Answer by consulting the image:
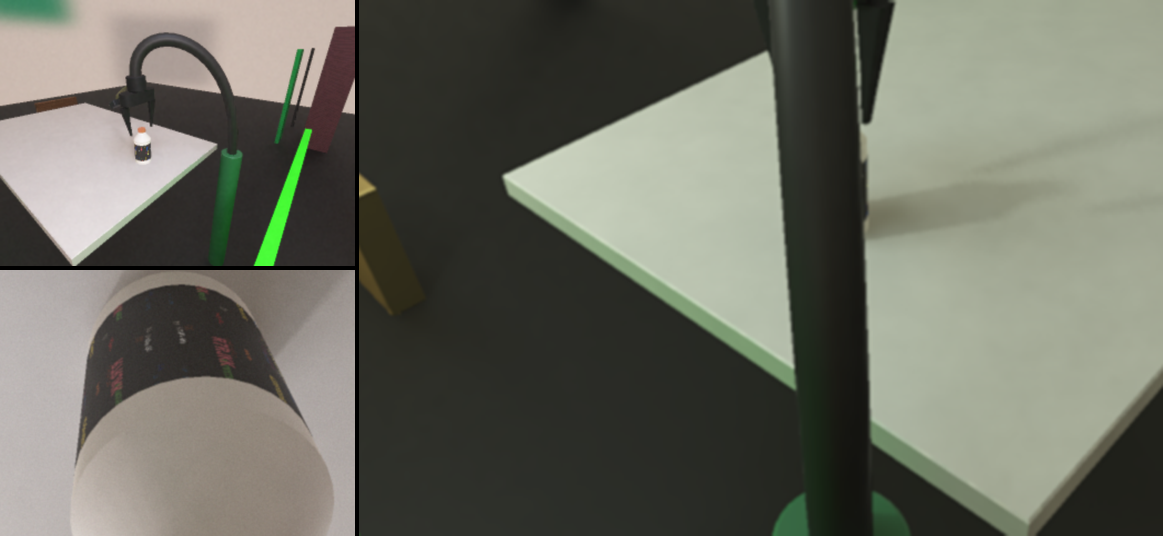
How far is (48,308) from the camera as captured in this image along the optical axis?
0.735 ft

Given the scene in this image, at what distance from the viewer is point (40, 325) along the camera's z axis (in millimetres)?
227

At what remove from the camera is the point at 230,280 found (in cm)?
22.4

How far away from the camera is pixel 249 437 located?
0.133 m

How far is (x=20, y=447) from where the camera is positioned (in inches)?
9.89

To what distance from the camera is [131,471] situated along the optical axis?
13.3 centimetres
